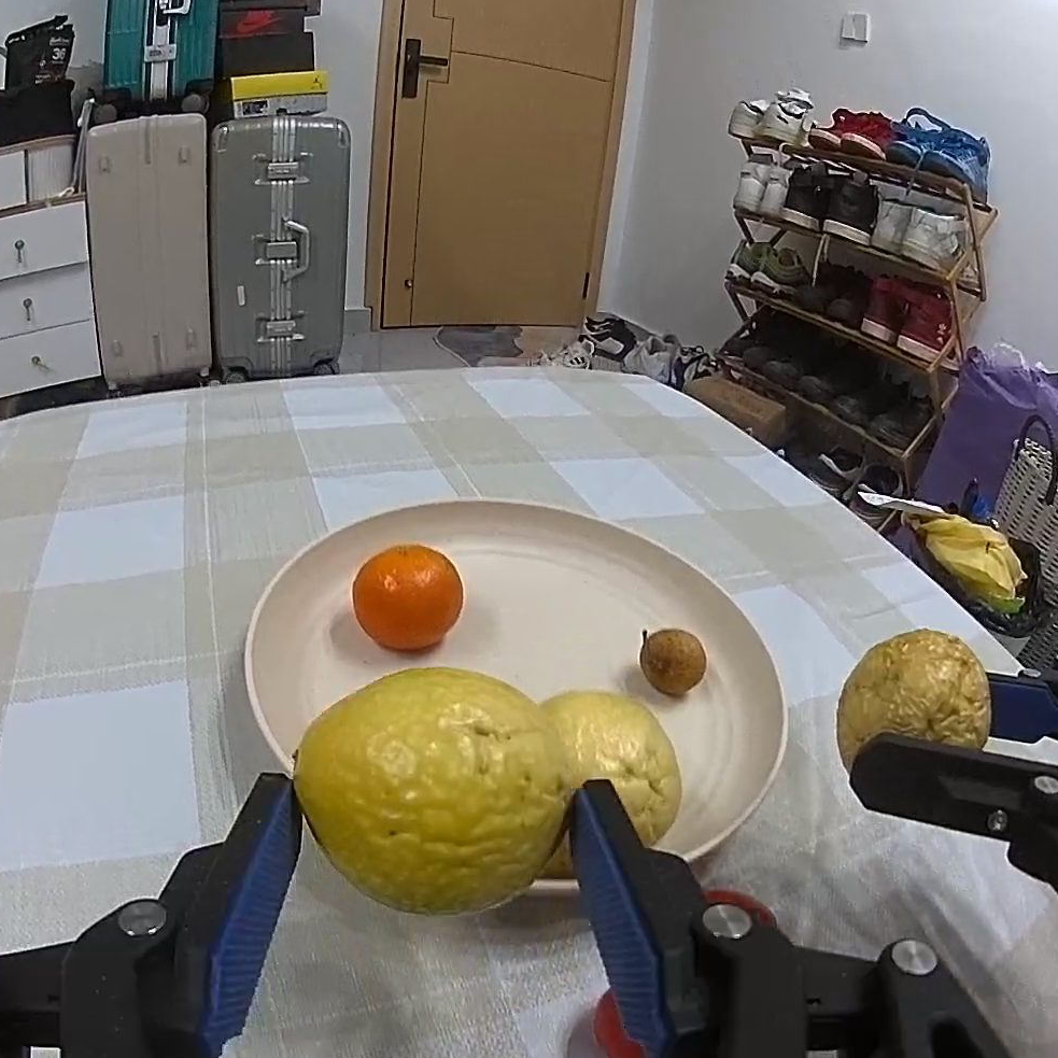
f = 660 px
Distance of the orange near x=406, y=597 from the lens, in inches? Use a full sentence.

The depth of the orange near x=406, y=597 is 10.9 inches.

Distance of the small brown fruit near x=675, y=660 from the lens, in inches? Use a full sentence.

The depth of the small brown fruit near x=675, y=660 is 10.7 inches.

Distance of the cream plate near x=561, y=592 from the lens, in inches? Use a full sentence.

The depth of the cream plate near x=561, y=592 is 13.0 inches.

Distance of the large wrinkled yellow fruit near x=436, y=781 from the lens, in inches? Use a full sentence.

The depth of the large wrinkled yellow fruit near x=436, y=781 is 4.4 inches.

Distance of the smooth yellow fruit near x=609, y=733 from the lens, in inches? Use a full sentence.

The depth of the smooth yellow fruit near x=609, y=733 is 7.4 inches.

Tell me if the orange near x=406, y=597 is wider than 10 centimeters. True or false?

False

